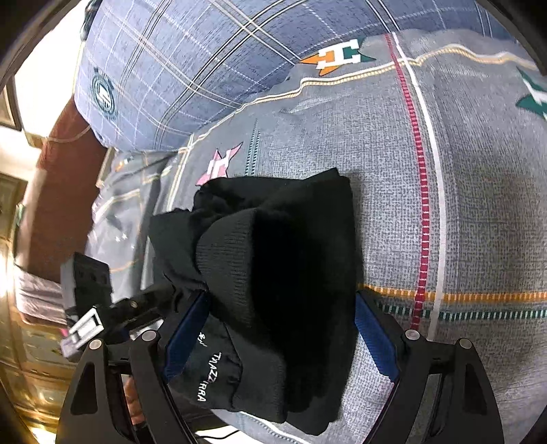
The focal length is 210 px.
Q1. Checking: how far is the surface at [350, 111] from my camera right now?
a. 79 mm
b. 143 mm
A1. b.

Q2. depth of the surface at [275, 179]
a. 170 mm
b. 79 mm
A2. a.

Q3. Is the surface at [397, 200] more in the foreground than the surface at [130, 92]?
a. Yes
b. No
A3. a.

